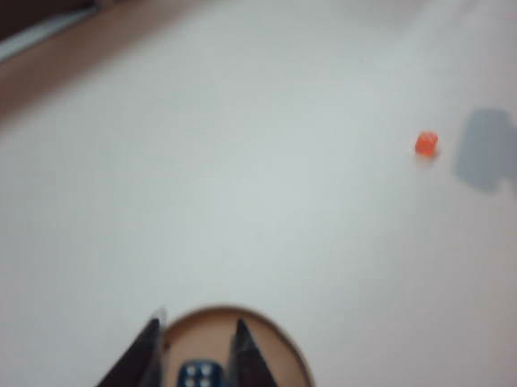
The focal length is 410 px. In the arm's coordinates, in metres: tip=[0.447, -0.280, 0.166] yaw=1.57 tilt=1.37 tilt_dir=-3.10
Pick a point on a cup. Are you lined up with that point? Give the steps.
Cup: pixel (278, 340)
Where the gripper would land if lowered straight down: (213, 372)
Error right in the picture ≈ 0.017 m
Error up in the picture ≈ 0.011 m
Picture right, in the arm's axes = (cos(yaw), sin(yaw)) = (cos(1.57), sin(1.57)) = (0.001, 1.000)
Picture up, in the arm's axes = (-sin(yaw), cos(yaw)) = (-1.000, 0.001)
Move = error right × picture right + error up × picture up = 0.017 × (0.001, 1.000) + 0.011 × (-1.000, 0.001) = (-0.011, 0.017) m
Goal = tip + move = (0.447, -0.280) + (-0.011, 0.017) = (0.436, -0.263) m
Distance to move = √((-0.011)² + 0.017²) = 0.02025 m
Lined up (within 0.02 m)? 0.02025 ≥ 0.02, so no
